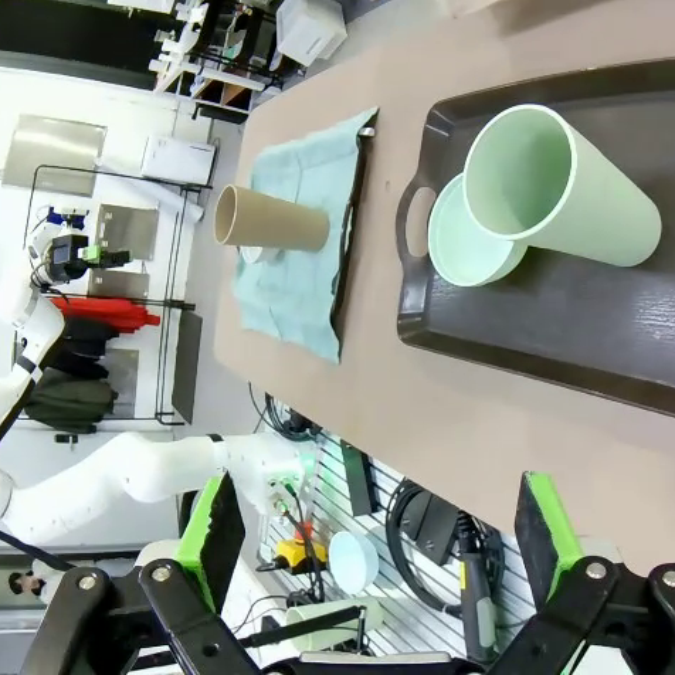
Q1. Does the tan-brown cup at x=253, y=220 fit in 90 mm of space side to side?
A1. Yes

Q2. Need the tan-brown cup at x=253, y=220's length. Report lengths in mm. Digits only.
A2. 167

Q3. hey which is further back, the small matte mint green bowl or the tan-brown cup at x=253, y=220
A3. tan-brown cup

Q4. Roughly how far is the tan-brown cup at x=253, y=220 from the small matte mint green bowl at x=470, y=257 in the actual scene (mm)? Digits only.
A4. 320

